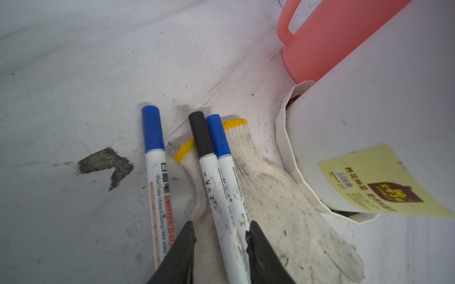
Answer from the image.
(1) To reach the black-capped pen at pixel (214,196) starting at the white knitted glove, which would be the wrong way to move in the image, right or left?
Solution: Right.
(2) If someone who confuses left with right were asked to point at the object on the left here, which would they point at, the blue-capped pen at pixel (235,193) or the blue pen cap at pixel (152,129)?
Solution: The blue-capped pen.
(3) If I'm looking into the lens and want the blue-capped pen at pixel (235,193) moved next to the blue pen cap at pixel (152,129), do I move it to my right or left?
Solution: Right.
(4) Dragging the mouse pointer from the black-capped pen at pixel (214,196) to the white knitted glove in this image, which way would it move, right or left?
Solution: Right.
